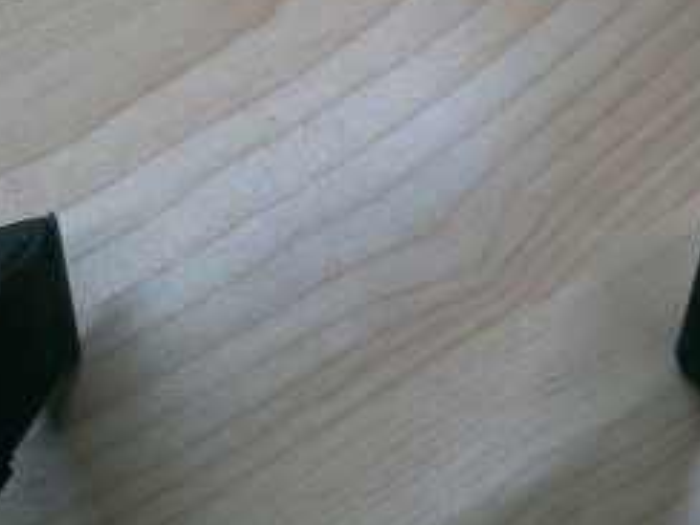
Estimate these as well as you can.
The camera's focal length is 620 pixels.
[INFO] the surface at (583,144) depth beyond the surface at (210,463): 2 cm
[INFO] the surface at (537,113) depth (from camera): 11 cm
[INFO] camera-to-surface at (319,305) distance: 10 cm
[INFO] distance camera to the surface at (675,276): 10 cm
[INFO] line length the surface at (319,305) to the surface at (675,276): 6 cm
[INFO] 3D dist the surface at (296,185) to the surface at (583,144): 5 cm
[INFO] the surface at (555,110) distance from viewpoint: 11 cm
